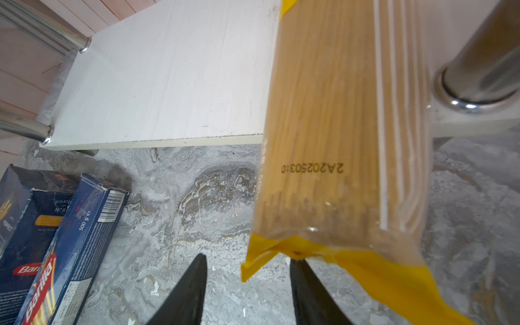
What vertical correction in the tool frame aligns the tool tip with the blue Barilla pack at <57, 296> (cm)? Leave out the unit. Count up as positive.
-14.5

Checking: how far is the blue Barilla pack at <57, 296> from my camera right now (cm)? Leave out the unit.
21.7

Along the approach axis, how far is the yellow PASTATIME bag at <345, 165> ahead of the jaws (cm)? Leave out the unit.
0.8

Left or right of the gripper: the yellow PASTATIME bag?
right

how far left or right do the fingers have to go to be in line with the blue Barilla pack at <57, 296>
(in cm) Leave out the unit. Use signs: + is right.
-23.2

